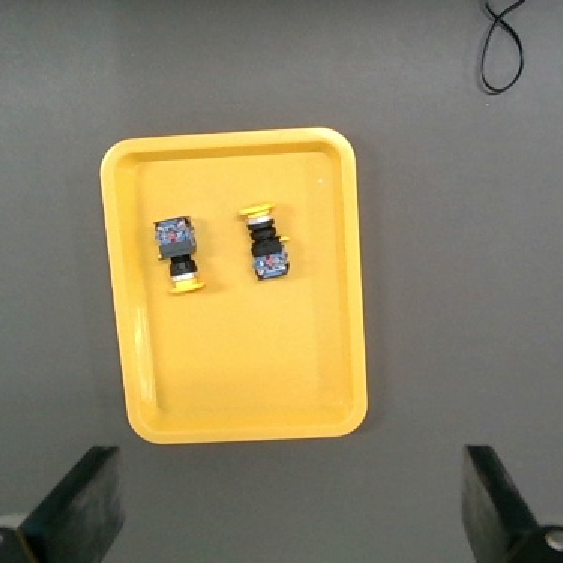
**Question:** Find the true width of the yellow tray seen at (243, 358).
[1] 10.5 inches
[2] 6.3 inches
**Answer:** 1

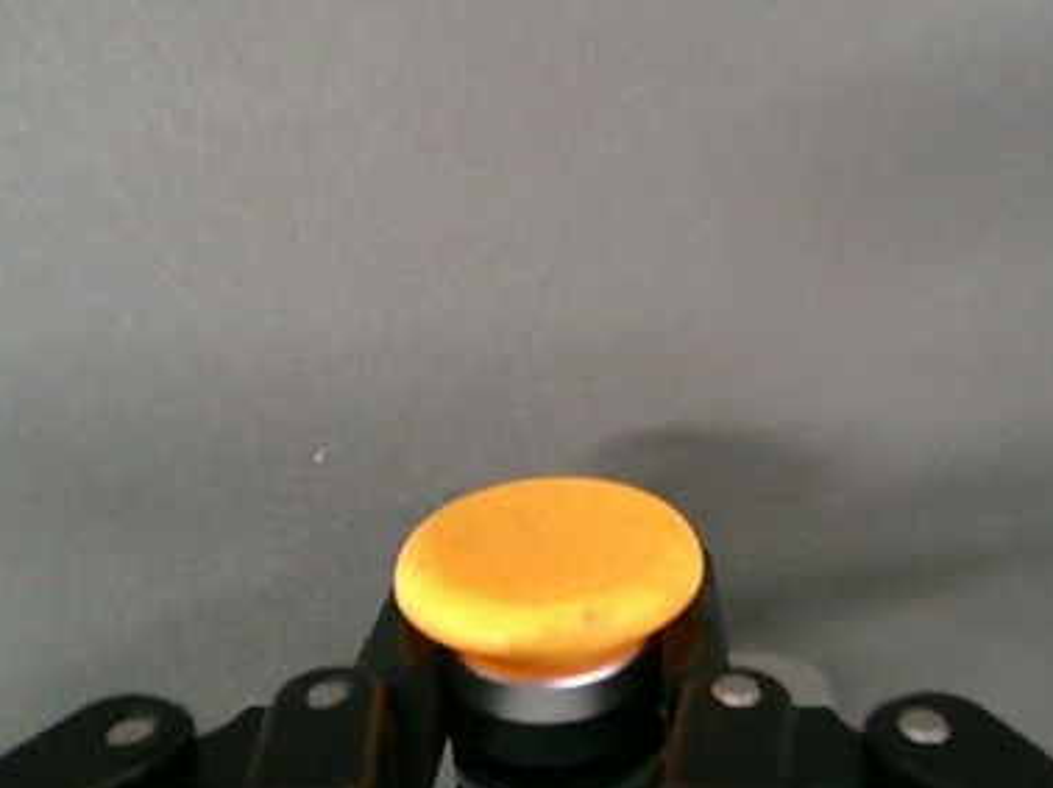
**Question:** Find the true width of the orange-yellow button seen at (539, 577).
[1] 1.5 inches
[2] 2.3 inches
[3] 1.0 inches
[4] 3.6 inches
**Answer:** 1

